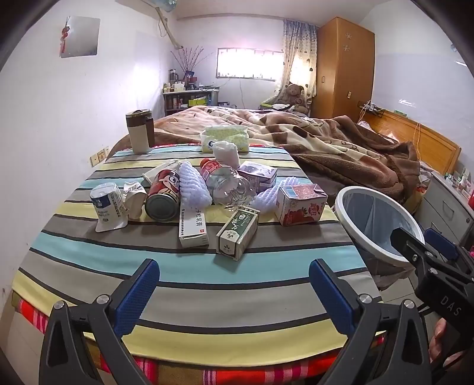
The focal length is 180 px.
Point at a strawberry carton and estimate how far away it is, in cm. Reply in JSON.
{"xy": [301, 207], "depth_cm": 25.5}
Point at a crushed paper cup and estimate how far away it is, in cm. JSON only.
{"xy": [107, 204], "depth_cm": 22.2}
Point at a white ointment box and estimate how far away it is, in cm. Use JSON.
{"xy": [193, 228], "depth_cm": 22.5}
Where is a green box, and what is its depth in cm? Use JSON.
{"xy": [237, 233], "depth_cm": 20.9}
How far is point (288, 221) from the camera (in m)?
0.262
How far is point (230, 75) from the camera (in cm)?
220.4
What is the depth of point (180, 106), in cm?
216.9
